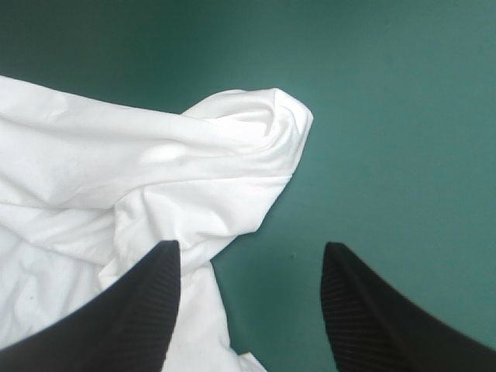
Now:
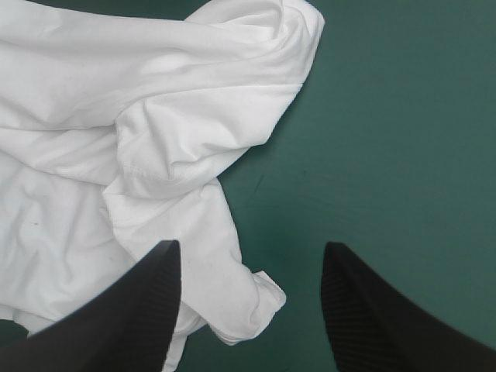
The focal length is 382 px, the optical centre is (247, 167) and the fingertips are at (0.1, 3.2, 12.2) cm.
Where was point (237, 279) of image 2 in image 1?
[225, 366]
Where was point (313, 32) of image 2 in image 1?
[302, 129]
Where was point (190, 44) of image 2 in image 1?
[188, 137]
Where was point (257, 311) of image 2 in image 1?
out of view
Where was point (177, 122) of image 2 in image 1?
[173, 211]
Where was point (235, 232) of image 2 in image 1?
[224, 316]
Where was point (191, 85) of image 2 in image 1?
[188, 176]
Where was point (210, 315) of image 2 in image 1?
out of view
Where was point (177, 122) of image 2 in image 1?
[173, 210]
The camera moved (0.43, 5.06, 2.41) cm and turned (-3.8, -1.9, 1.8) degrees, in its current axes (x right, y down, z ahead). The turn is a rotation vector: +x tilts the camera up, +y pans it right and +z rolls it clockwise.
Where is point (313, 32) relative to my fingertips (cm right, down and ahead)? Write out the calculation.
Match in image 1: (302, 129)
Lens distortion: small
Without the rotation = (302, 129) rotated by (3.8, 1.9, -1.8) degrees = (314, 101)
Shift in y = 101 - 32 = 69 px
Pixels from centre = 101 - 167 = -66 px
Depth = (focal length × move down - pixels from centre × move ahead) / shift = (382 × 5.06 - (-66) × 2.41) / 69 = (1932.92 - (-159.06)) / 69 = 2091.98 / 69 = 30.3 cm
Right of the camera = (x - centre x) × depth / focal length = (313 - 247) × 30.3 / 382 = 5.2 cm
Down from the camera = (y - centre y) × depth / focal length = (32 - 167) × 30.3 / 382 = -10.7 cm
Offset = (right, down, depth) - fingertips = (5.2, -10.7, 30.3) - (0.1, 3.2, 12.2) = (5.1, -13.9, 18.1) cm
Between the fingers? no
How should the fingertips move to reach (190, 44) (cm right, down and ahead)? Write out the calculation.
Match in image 1: (188, 137)
Lens distortion: small
Without the rotation = (188, 137) rotated by (3.8, 1.9, -1.8) degrees = (199, 113)
Shift in y = 113 - 44 = 69 px
Pixels from centre = 113 - 167 = -54 px
Depth = (focal length × move down - pixels from centre × move ahead) / shift = (382 × 5.06 - (-54) × 2.41) / 69 = (1932.92 - (-130.14)) / 69 = 2063.06 / 69 = 29.9 cm
Right of the camera = (x - centre x) × depth / focal length = (190 - 247) × 29.9 / 382 = -4.5 cm
Down from the camera = (y - centre y) × depth / focal length = (44 - 167) × 29.9 / 382 = -9.6 cm
Offset = (right, down, depth) - fingertips = (-4.5, -9.6, 29.9) - (0.1, 3.2, 12.2) = (-4.6, -12.8, 17.7) cm
Between the fingers? no
